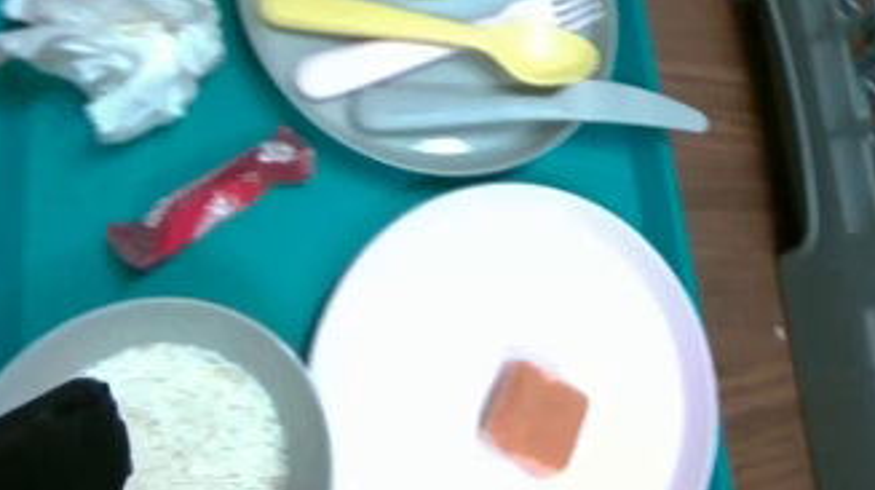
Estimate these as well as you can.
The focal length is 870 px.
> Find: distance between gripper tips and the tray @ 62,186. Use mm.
313 millimetres
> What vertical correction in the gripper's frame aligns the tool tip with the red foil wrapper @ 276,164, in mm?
down 107 millimetres
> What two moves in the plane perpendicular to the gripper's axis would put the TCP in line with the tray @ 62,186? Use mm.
left 189 millimetres, down 104 millimetres
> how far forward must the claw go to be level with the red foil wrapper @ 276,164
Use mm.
249 millimetres
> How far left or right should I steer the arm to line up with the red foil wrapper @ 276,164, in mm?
left 109 millimetres
